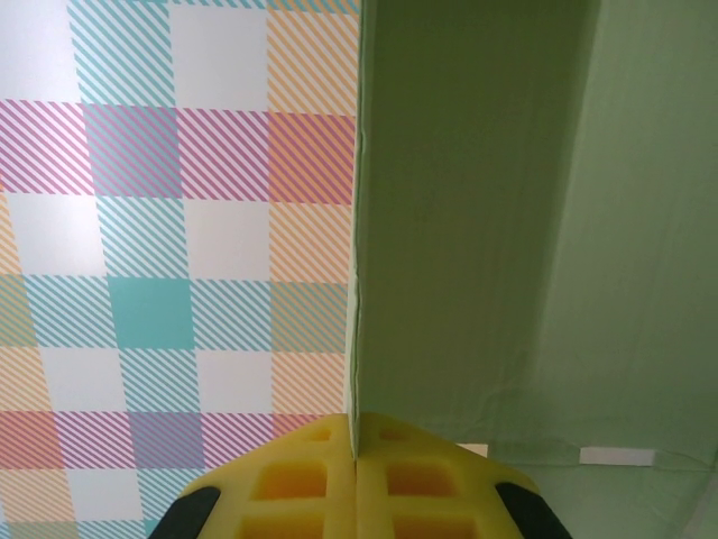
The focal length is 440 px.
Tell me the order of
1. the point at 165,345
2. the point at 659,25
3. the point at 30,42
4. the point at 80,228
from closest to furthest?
1. the point at 659,25
2. the point at 30,42
3. the point at 80,228
4. the point at 165,345

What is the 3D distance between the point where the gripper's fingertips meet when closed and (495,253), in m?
0.060

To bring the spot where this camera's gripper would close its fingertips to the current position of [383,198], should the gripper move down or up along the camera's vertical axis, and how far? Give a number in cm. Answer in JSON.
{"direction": "up", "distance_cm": 5.4}

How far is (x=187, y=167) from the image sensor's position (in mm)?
438

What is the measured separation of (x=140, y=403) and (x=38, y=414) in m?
0.123

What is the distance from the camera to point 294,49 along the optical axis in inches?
16.03

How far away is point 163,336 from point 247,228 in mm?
162

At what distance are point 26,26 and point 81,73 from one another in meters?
0.055

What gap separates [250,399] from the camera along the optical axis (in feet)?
1.739

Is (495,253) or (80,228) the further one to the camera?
(80,228)

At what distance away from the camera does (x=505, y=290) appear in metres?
0.120

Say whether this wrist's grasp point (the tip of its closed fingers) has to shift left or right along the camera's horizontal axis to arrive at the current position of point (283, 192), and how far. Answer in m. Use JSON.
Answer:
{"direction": "left", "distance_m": 0.072}

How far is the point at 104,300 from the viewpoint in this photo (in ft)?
1.571

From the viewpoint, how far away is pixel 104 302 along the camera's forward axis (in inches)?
18.89

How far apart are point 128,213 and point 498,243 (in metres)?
0.431

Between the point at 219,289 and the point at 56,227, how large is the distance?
175 millimetres

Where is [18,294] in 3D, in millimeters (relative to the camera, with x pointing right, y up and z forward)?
(-361, -26, 471)

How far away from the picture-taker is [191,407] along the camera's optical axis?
1.737 ft

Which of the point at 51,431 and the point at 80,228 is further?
the point at 51,431

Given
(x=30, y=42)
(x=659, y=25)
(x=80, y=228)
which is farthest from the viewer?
(x=80, y=228)

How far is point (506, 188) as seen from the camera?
0.374ft

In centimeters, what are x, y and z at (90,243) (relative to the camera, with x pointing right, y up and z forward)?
(-27.4, 2.9, 45.7)

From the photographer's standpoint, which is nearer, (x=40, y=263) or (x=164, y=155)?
(x=164, y=155)

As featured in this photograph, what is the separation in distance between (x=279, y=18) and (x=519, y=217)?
372 millimetres

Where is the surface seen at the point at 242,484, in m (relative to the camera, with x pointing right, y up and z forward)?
(-0.016, -0.032, 0.065)

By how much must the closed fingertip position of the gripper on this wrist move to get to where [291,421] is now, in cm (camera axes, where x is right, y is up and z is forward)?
(-7.7, -15.1, 45.1)

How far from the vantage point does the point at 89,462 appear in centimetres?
54.9
